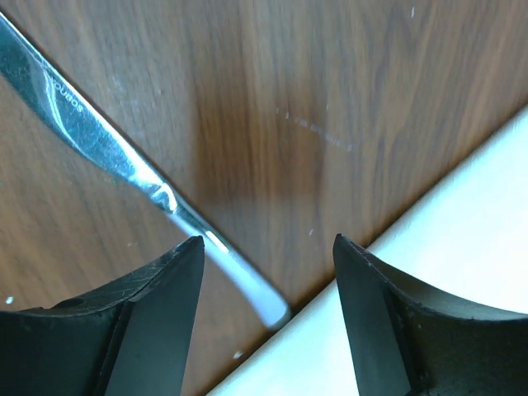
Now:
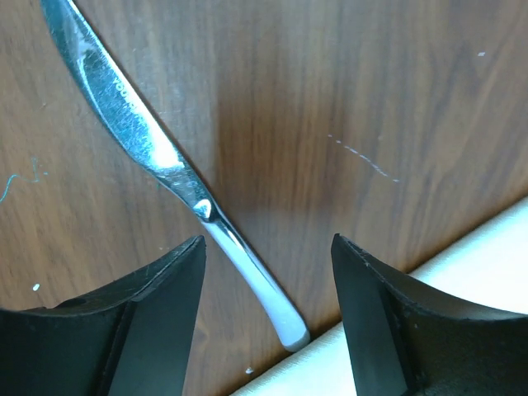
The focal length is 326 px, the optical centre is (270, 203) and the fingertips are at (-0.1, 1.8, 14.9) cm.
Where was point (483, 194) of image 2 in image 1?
[437, 149]
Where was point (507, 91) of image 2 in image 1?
[443, 46]
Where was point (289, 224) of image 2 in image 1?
[252, 205]
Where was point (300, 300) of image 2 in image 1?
[276, 278]
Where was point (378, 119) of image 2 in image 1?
[322, 88]
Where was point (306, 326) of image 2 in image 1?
[286, 302]
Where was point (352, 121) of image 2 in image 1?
[297, 93]
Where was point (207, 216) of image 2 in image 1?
[172, 208]
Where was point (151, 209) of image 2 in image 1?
[112, 205]
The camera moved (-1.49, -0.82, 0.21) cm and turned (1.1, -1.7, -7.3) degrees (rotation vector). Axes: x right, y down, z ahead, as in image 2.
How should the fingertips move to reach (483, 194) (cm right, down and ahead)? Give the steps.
In image 1: (437, 149)
Lens distortion: small
Without the rotation = (437, 149) rotated by (-1.1, 1.7, 7.3) degrees = (454, 177)
Parallax in x = 454 − 483 = -29 px
Pixels from centre = 454 − 270 = 184 px
Depth = (focal length × move right − pixels from centre × move ahead) ÷ parallax = (326 × (-1.49) − 184 × 0.21) ÷ (-29) = (-485.74 − 38.64) ÷ (-29) = -524.38 ÷ (-29) = 18.1 cm
Right of the camera ≈ 12.0 cm
Down from the camera ≈ -0.5 cm
Offset = (right, down, depth) − fingertips = (12.0, -0.5, 18.1) − (-0.1, 1.8, 14.9) = (12.1, -2.3, 3.2) cm
Would the fingertips close on that exact spot? no
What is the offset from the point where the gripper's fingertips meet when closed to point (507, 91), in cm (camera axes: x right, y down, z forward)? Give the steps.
In image 1: (443, 46)
Lens distortion: small
Without the rotation = (443, 46) rotated by (-1.1, 1.7, 7.3) degrees = (473, 75)
Parallax in x = 473 − 507 = -34 px
Pixels from centre = 473 − 270 = 203 px
Depth = (focal length × move right − pixels from centre × move ahead) ÷ parallax = (326 × (-1.49) − 203 × 0.21) ÷ (-34) = (-485.74 − 42.63) ÷ (-34) = -528.37 ÷ (-34) = 15.5 cm
Right of the camera ≈ 11.4 cm
Down from the camera ≈ -5.5 cm
Offset = (right, down, depth) − fingertips = (11.4, -5.5, 15.5) − (-0.1, 1.8, 14.9) = (11.5, -7.3, 0.6) cm
Would the fingertips close on that exact spot? no
